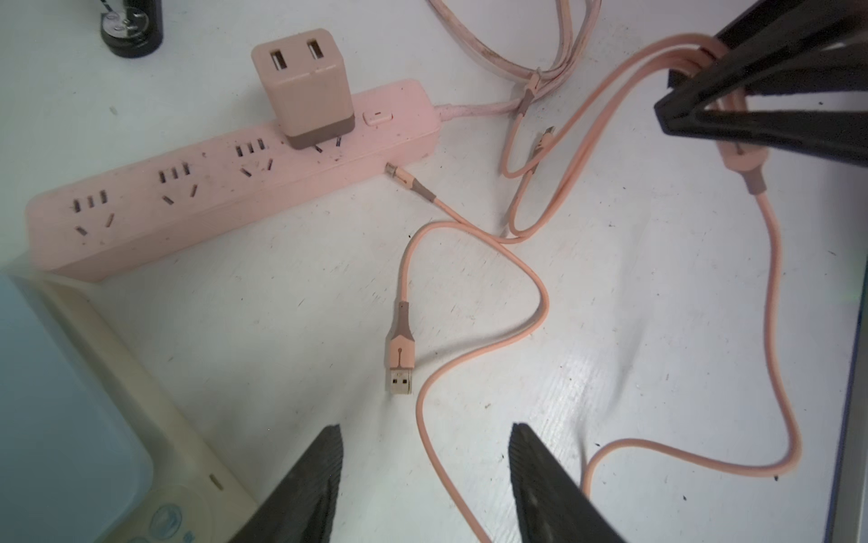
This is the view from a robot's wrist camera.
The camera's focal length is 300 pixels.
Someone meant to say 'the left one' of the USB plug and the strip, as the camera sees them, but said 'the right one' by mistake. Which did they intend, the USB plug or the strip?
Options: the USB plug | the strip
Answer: the strip
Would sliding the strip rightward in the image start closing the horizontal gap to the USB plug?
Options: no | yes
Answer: yes
